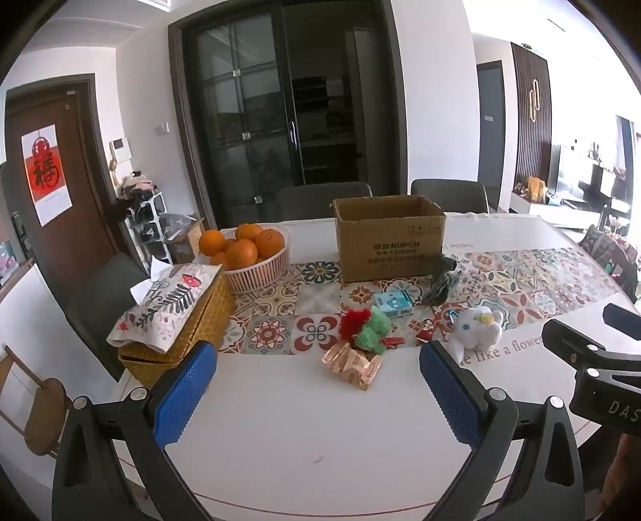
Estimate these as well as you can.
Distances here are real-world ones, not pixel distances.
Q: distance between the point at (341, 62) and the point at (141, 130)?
About 63.5 in.
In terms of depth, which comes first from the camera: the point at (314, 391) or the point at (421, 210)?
The point at (314, 391) is nearer the lens.
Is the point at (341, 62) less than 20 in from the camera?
no
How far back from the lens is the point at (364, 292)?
That's 20.8 in.
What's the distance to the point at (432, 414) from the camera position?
11.3 in or so.
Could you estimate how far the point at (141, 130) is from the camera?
I'd say 52.3 in.
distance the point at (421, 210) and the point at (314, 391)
Around 19.7 in.
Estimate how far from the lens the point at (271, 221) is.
75.1 in, roughly.
